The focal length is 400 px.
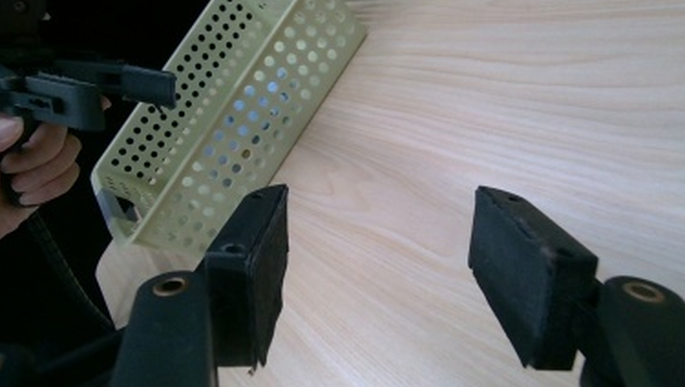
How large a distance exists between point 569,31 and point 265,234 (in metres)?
0.253

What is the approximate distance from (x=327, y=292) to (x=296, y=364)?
0.162 ft

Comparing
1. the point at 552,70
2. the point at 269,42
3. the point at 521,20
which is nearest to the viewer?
the point at 552,70

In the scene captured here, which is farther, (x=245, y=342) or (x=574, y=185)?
(x=574, y=185)

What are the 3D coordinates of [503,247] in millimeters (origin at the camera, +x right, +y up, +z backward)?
(34, -11, -85)

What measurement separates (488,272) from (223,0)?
491 millimetres

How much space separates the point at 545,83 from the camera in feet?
0.787

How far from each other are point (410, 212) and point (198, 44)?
361mm

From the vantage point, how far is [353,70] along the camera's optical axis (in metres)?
0.372

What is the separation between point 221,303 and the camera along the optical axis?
72 millimetres

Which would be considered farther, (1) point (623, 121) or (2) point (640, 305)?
(1) point (623, 121)

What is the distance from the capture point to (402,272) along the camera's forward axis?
244 millimetres

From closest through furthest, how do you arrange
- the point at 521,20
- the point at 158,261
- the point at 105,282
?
1. the point at 521,20
2. the point at 158,261
3. the point at 105,282

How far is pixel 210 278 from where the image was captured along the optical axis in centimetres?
7.0

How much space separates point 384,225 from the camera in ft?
0.881

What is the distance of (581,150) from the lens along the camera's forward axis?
20.9 centimetres

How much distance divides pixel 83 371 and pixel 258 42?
0.509 meters

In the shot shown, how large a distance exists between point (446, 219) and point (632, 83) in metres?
0.122

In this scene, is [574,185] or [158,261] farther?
[158,261]

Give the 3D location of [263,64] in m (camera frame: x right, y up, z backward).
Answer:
(-0.065, 0.106, -0.324)

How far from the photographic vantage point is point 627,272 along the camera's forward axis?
0.572ft

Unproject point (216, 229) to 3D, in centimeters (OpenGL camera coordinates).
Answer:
(-11.1, -3.1, -35.1)

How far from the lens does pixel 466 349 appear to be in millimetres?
202
